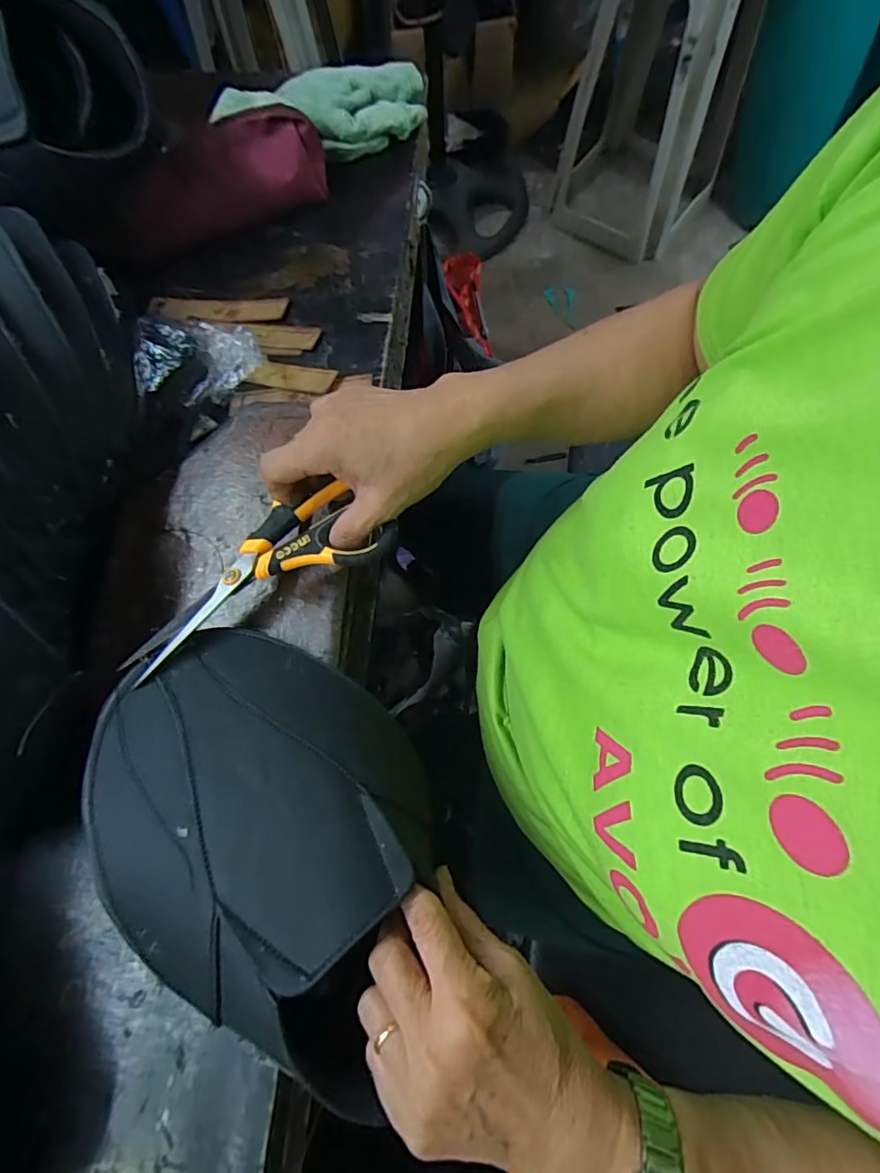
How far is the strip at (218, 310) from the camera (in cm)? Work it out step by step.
Opposite edges: (149, 310), (287, 311)
True size parallel to the image plane ≈ 12.6 cm
Size in pixels = √((287 - 149)² + (311 - 310)²) = 138 px
Focal length ≈ 530 px
Distance = focal length · true size / size in pixels = 530 · 12.6 / 138 = 48.4 cm
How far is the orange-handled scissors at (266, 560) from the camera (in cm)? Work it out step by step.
Opposite edges: (121, 668), (389, 523)
True size parallel to the image plane ≈ 19.3 cm
Size in pixels = √((389 - 121)² + (668 - 523)²) = 305 px
Distance = focal length · true size / size in pixels = 530 · 19.3 / 305 = 33.5 cm
